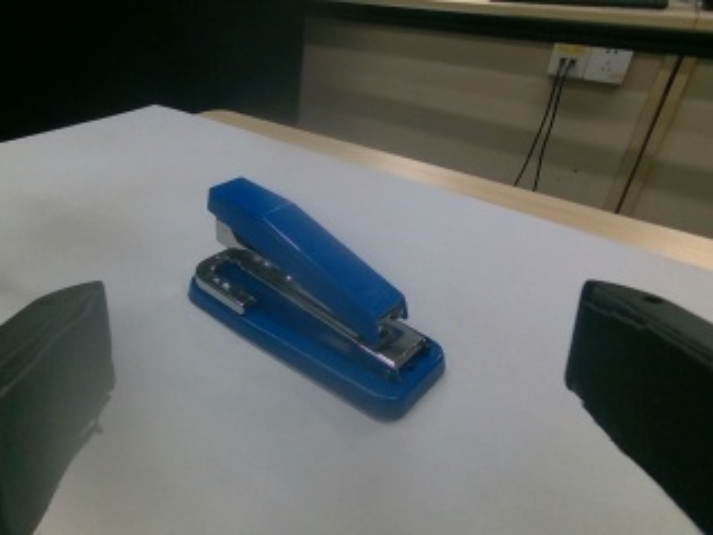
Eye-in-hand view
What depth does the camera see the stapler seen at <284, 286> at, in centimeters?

The z-distance from the camera to the stapler seen at <284, 286> is 23.1 cm.

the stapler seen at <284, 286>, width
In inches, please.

Measured across, the stapler seen at <284, 286> comes to 2.3 in.

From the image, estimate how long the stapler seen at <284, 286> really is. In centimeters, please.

Along its longest axis, the stapler seen at <284, 286> measures 12.9 cm.

